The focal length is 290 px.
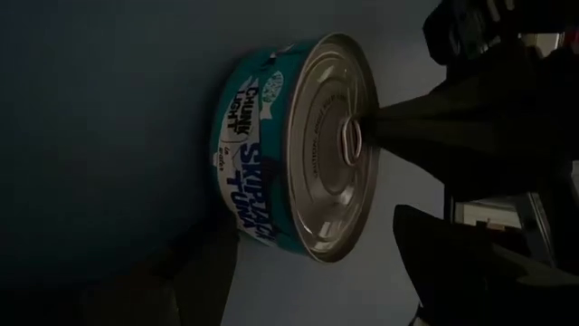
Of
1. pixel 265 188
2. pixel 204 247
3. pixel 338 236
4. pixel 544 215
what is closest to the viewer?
pixel 204 247

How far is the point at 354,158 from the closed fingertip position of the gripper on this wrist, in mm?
33

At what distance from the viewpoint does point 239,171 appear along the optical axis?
0.317 ft

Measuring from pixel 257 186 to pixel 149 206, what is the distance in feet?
0.105

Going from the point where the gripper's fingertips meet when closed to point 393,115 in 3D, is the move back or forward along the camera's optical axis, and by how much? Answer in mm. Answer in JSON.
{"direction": "forward", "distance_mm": 25}

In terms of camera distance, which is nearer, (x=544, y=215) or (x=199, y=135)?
(x=199, y=135)

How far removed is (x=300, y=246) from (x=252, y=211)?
2.1cm

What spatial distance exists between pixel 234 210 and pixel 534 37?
158 millimetres

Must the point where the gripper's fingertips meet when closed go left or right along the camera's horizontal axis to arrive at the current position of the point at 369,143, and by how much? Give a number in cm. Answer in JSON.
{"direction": "right", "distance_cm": 2.6}

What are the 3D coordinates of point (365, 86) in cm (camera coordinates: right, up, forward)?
(3.3, 3.5, 12.9)

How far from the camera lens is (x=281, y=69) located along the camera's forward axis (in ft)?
0.312

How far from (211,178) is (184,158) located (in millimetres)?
14

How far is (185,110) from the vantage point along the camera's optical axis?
90 millimetres

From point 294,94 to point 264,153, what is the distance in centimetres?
2.0

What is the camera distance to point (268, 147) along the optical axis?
91 mm

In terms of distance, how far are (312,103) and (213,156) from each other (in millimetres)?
39

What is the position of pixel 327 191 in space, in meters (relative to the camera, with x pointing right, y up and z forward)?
(0.014, -0.010, 0.113)

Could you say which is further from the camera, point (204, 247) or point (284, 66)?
point (284, 66)

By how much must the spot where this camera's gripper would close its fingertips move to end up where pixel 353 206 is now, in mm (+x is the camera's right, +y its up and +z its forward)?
(17, 1, 20)

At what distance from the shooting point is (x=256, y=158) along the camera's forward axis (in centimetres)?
9.3

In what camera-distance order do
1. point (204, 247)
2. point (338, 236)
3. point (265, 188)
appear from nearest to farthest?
point (204, 247) < point (265, 188) < point (338, 236)

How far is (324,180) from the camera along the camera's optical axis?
11.0cm

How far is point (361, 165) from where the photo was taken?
0.436 ft

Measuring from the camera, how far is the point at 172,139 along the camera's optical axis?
8.8cm

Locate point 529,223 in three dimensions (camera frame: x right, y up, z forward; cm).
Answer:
(12.5, -3.0, 15.2)

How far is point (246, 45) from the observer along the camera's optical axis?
0.107 m

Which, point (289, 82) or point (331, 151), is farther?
point (331, 151)
